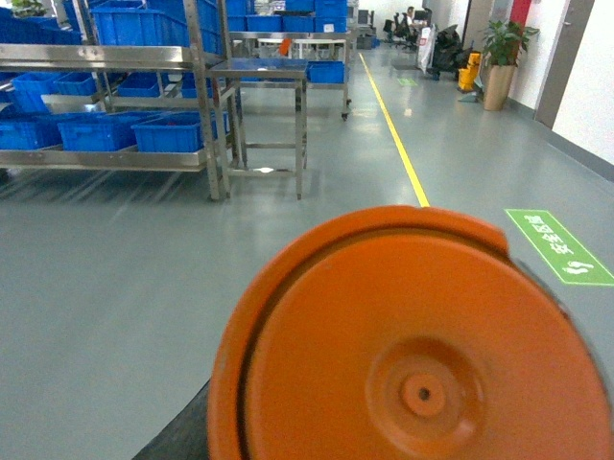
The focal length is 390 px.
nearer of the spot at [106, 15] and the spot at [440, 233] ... The spot at [440, 233]
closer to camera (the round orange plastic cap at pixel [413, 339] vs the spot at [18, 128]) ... The round orange plastic cap at pixel [413, 339]
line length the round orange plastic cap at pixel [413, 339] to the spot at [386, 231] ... 2 cm
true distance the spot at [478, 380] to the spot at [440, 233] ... 3 cm
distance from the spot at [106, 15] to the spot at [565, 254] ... 260 cm
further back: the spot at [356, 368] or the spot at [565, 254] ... The spot at [565, 254]
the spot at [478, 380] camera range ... 8 cm
